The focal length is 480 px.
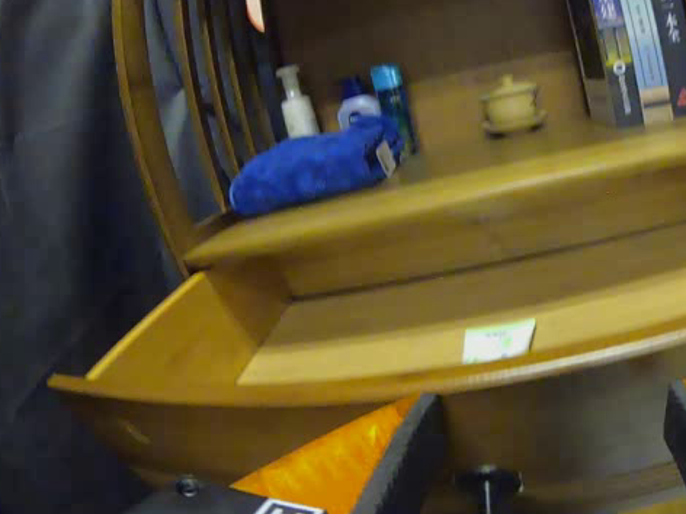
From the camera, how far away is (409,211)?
354 mm

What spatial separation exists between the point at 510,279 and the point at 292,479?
0.36 m

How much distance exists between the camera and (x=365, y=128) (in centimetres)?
54.3

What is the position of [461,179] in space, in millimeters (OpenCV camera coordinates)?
(99, -76, 391)

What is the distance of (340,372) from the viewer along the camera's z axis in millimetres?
389

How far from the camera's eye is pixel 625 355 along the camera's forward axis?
4.84 inches

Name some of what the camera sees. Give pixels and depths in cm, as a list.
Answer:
- small pale paper slip [497,340]: 34.1 cm
- countertop [551,169]: 32.6 cm
- blue cloth [314,169]: 48.2 cm
- small brown lidded pot [512,103]: 53.3 cm

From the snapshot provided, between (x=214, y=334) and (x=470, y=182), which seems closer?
(x=470, y=182)

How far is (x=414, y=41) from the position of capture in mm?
622

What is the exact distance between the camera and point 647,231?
399 millimetres

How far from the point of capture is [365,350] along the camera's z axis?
40.4cm

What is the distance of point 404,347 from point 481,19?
20.64 inches

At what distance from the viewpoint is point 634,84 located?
1.241ft

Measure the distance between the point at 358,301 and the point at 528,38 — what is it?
470 mm

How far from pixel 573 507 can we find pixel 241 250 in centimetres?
33.9

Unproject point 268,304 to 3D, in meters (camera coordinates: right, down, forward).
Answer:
(-0.085, 0.058, 0.520)

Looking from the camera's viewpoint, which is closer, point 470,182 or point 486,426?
point 486,426

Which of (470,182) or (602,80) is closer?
(470,182)
